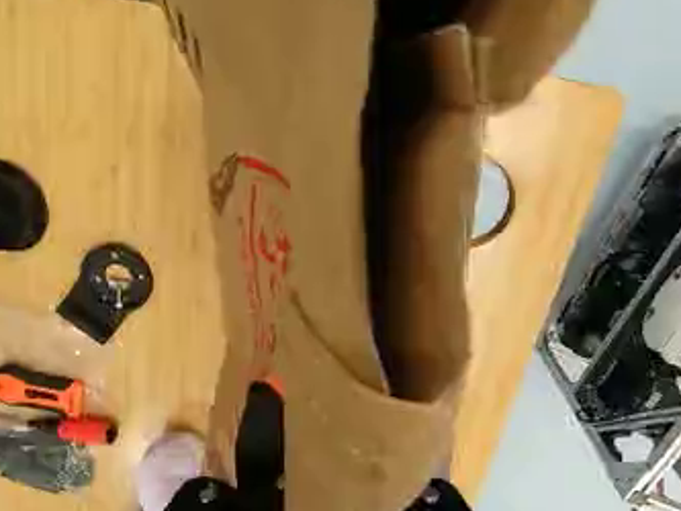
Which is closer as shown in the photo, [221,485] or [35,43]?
[221,485]

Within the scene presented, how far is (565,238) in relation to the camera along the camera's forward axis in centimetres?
44.3

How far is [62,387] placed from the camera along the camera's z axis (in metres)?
0.525

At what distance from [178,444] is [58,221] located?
0.263 metres

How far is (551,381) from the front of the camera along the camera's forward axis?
122.8 centimetres

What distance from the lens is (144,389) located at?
52.7cm

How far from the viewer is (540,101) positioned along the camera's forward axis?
41.4 cm

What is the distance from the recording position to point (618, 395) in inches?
33.19

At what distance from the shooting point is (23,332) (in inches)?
20.45

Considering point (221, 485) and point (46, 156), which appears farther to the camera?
point (46, 156)

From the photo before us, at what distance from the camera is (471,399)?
500 mm

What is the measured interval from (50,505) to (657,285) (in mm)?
967

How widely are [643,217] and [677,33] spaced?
1.229ft

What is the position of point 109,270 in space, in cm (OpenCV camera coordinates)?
(-23.5, 1.6, 48.4)

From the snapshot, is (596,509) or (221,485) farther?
(596,509)

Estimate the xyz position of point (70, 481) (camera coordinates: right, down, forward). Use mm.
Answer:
(-326, 273, 558)

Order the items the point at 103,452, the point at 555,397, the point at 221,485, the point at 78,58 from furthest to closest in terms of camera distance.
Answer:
the point at 555,397 > the point at 103,452 > the point at 78,58 > the point at 221,485

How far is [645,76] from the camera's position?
1.052 metres

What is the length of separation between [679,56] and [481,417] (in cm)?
95.4

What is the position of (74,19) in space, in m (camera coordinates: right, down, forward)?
(-0.231, -0.204, 0.424)

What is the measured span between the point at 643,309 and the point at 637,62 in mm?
540

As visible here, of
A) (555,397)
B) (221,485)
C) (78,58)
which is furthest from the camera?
(555,397)

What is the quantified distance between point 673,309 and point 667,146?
0.429 metres
